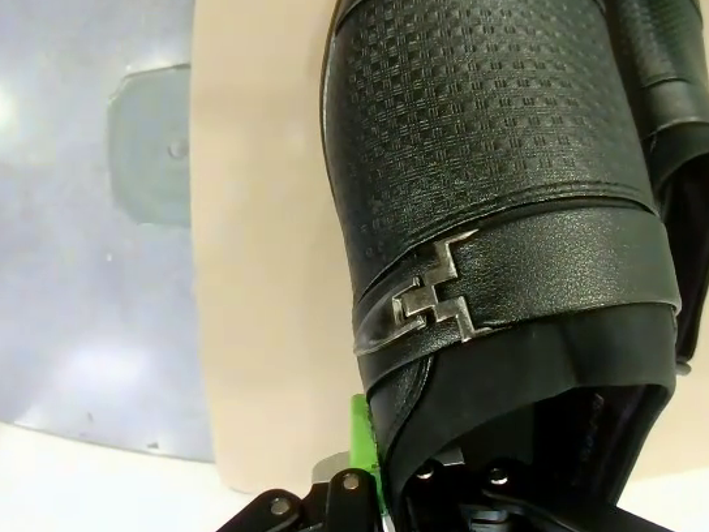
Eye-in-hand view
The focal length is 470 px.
Q1. Could you check if the spot at (227, 292) is closer to the camera than 0.14m? Yes or no?
A1. No

Q2. Camera-wise, the spot at (25, 146) or the spot at (542, 48), which is closer?
A2. spot at (542, 48)

Q3. How far away does the buckle seen at (433, 296) sit from the point where this was shot? In m, please. Number only.
A3. 0.099

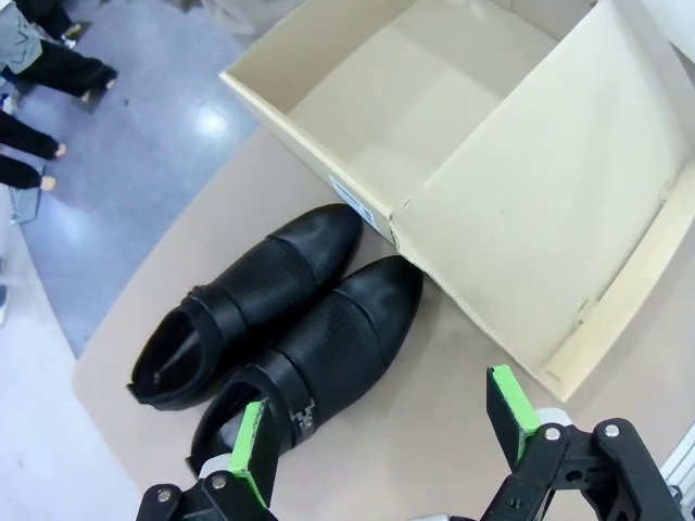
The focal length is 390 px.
Q4. Could you check if the shoes seen at (285, 323) is closer to the camera than 0.6m? Yes or no?
A4. Yes

Q5. Camera-wise, the box seen at (521, 217) or the spot at (380, 45), which is closer?
A5. box seen at (521, 217)

Q6. How far away does the spot at (109, 92) sit from the point where this was shot? In m, please. Number only.
A6. 1.664

